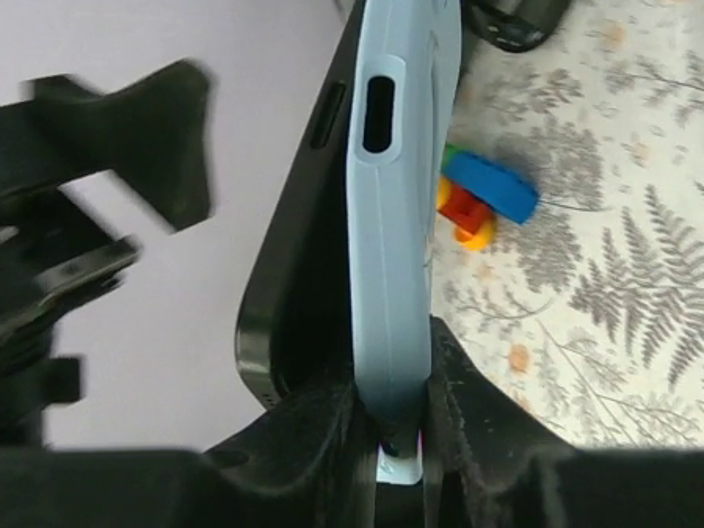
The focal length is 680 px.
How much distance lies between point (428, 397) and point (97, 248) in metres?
0.217

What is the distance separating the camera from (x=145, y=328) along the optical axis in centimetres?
75.0

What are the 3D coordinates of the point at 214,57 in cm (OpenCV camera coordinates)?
(-14.1, -21.3, 70.4)

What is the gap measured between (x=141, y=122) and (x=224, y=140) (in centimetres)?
47.7

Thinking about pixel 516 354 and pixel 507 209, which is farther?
pixel 516 354

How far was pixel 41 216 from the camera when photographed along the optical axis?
0.287 metres

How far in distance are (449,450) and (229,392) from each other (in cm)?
75.1

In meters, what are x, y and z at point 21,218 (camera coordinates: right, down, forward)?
(-0.133, -0.018, 0.283)

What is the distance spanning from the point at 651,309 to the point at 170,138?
0.791 ft

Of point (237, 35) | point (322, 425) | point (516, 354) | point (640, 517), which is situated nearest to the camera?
point (640, 517)

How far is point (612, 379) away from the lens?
35.9 centimetres

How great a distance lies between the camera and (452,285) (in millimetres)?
510

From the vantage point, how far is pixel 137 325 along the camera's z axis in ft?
2.446

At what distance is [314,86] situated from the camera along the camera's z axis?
2.461 ft

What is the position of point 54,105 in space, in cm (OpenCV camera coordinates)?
(-12.6, -6.8, 29.6)

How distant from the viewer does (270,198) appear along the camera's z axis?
0.763m

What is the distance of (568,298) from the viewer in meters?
0.389

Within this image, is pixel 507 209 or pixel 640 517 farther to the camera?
pixel 507 209

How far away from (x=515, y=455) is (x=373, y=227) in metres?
0.049

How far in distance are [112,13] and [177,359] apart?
36.6 centimetres

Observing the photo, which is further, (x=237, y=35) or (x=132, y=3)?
(x=237, y=35)

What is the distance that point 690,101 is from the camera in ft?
0.997

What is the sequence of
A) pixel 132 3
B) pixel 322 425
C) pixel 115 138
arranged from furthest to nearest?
1. pixel 132 3
2. pixel 115 138
3. pixel 322 425
